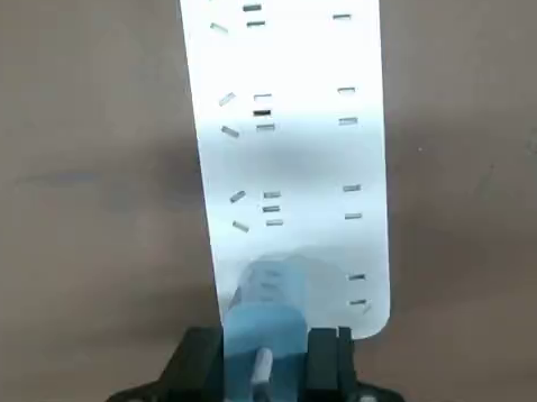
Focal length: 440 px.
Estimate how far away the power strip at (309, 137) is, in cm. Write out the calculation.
Real size ≈ 7.9 cm
Endpoints: (198, 142), (383, 134)
Apparent size = √((383 − 198)² + (142 − 134)²) = 185 px
Distance = focal length × real size ÷ apparent size = 440 × 7.9 ÷ 185 = 18.8 cm
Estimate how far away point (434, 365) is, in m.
0.238
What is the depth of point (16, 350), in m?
0.227
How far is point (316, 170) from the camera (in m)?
0.187
